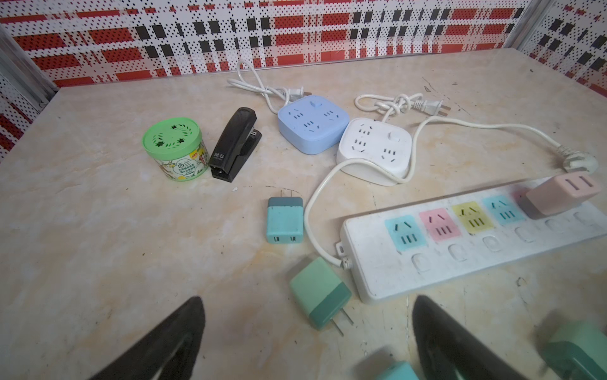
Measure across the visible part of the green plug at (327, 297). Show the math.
Physical size ≈ 4.2 cm
Opposite edges: (307, 315), (344, 284)
Size in the image = √((344 − 307)² + (315 − 284)²) = 48 px
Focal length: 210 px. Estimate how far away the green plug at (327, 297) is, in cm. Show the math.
Distance = focal length × physical size ÷ size in the image = 210 × 4.2 ÷ 48 = 18.4 cm
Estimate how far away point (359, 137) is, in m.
0.313
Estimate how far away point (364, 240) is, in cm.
21.8
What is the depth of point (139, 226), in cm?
25.5
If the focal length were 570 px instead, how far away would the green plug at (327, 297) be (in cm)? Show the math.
Distance = focal length × physical size ÷ size in the image = 570 × 4.2 ÷ 48 = 49.9 cm
